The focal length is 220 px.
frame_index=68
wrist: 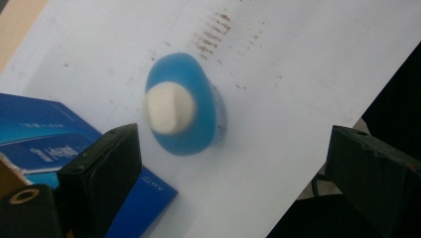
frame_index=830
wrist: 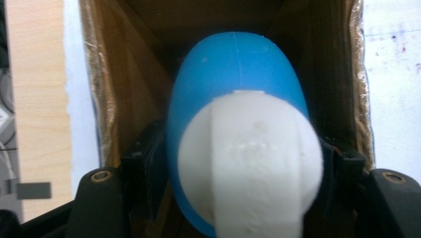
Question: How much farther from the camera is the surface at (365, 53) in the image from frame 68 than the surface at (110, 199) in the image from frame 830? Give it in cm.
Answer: 23.4

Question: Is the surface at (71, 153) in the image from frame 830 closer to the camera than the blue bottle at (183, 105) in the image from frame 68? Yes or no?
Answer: No

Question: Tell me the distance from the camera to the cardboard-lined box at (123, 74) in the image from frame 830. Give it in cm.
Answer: 9.5

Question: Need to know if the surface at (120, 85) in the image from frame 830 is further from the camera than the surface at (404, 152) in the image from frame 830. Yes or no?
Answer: No

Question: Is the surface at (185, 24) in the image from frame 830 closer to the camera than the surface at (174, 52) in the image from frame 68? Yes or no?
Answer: Yes

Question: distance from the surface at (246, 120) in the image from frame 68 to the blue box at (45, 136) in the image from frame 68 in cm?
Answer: 25.0

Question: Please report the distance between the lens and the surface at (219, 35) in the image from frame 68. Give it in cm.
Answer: 31.7

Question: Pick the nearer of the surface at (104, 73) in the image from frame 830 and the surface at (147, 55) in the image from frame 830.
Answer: surface at (104, 73) in the image from frame 830

